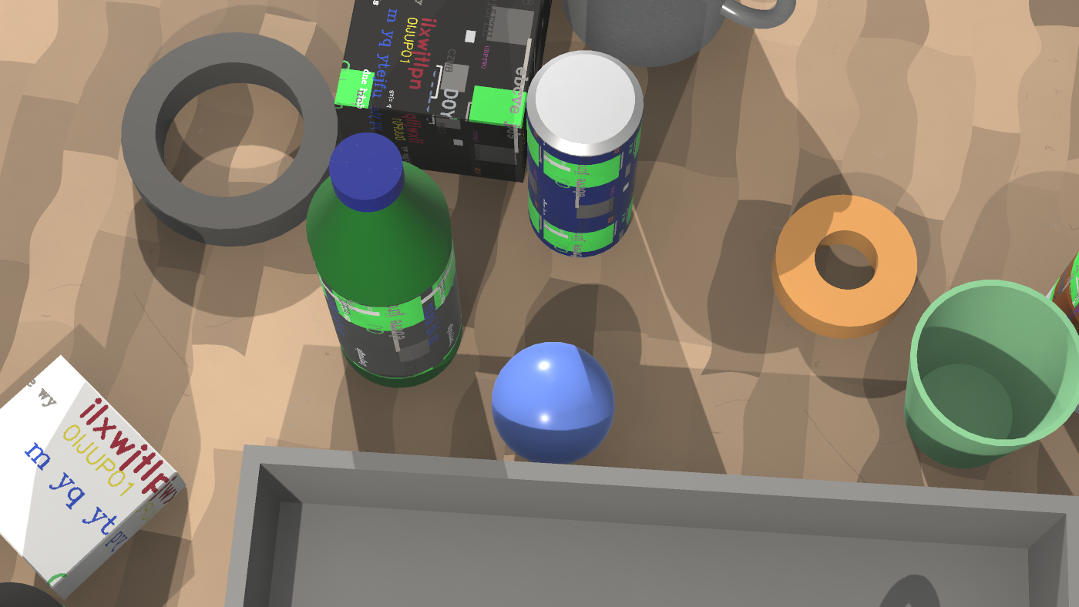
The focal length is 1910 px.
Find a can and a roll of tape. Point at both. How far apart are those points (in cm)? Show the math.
Can: at (583, 152), depth ≈ 85.6 cm
Roll of tape: at (855, 232), depth ≈ 96.4 cm
Offset in the image plane ≈ 14.4 cm
Depth offset = 96.4 - 85.6 = 10.8 cm
Total distance = √(offset in the image plane² + depth offset²) = √(14.4² + 10.8²) = 18.0 cm
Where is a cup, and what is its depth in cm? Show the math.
Location: (989, 373)
Edge pixels: (991, 280), (991, 461)
Apparent span = 461 - 280 = 181 px
Real span ≈ 8.5 cm
Distance = focal length × real span / apparent span = 1910 × 8.5 / 181 = 89.7 cm
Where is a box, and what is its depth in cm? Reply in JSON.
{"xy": [74, 477], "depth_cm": 91.4}
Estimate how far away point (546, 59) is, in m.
1.02
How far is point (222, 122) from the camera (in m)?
1.01
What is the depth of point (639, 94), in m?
0.87
